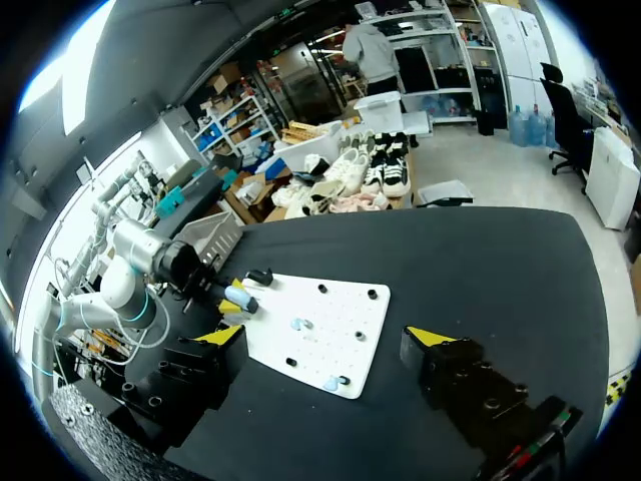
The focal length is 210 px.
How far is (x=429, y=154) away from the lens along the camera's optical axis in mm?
1908

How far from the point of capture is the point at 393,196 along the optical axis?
31.41 inches

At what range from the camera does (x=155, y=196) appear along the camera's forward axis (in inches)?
44.32

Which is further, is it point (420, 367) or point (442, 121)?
point (442, 121)

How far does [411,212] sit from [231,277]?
419 mm

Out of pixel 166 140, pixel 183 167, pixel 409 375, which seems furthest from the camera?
pixel 166 140

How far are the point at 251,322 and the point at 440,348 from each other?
1.087 feet

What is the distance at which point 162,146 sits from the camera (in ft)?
10.674

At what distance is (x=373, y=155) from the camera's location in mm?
1026

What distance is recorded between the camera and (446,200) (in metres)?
1.126

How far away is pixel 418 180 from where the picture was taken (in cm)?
167.8

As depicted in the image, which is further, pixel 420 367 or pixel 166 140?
pixel 166 140

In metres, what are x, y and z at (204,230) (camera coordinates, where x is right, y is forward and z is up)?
(-0.434, 0.674, 0.075)

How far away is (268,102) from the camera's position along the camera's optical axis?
2.657 m

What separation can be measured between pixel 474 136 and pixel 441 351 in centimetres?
289.1

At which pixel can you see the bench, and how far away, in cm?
(481,250), 25.6 cm

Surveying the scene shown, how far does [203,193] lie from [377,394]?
157.2 cm

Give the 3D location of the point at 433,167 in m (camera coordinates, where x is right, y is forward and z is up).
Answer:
(1.034, 1.722, 0.802)
